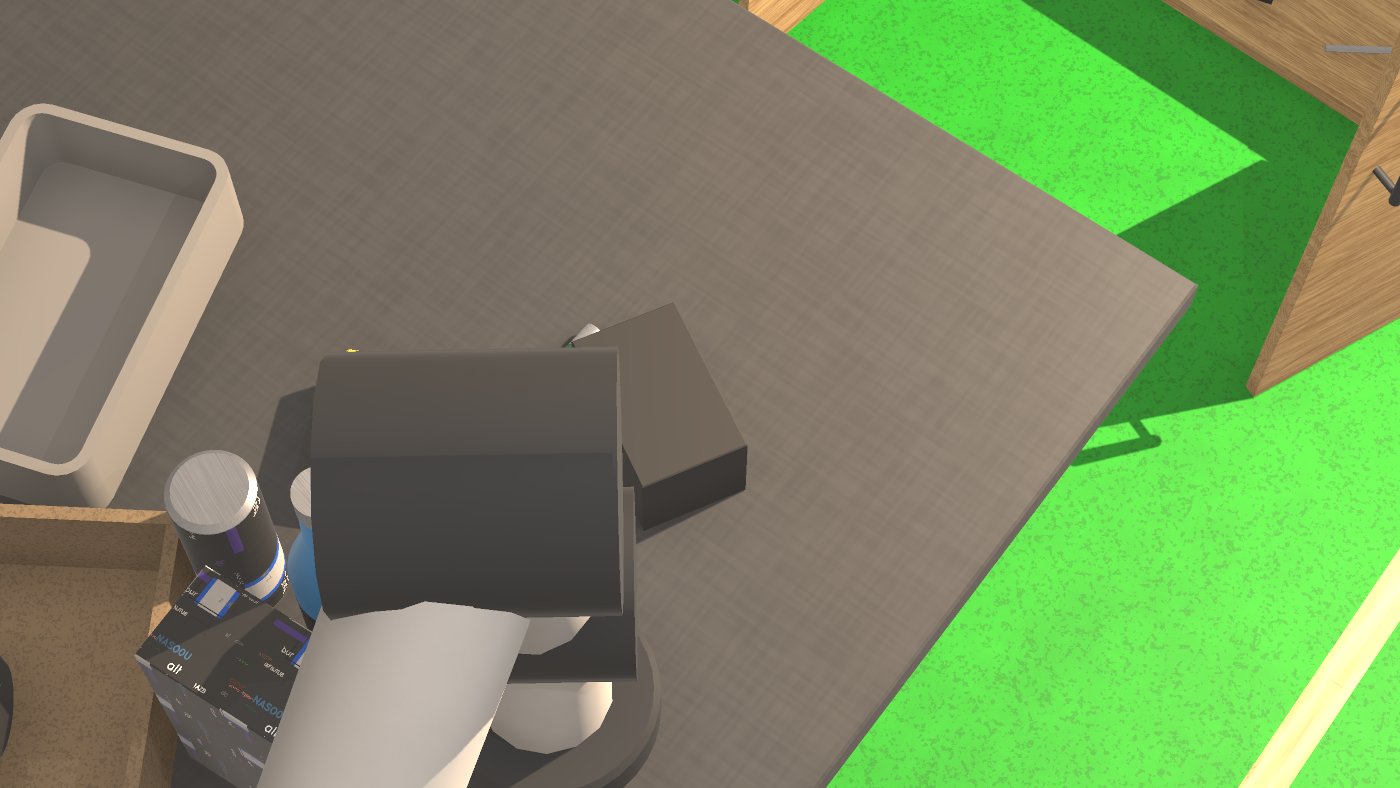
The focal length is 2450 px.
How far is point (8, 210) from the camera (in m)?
1.61
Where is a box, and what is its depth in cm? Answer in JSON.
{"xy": [671, 419], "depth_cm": 149.0}
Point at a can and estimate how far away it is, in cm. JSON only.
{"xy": [227, 523], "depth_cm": 138.2}
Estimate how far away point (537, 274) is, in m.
1.61
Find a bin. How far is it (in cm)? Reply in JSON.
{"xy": [97, 292], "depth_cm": 159.9}
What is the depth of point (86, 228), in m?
1.62
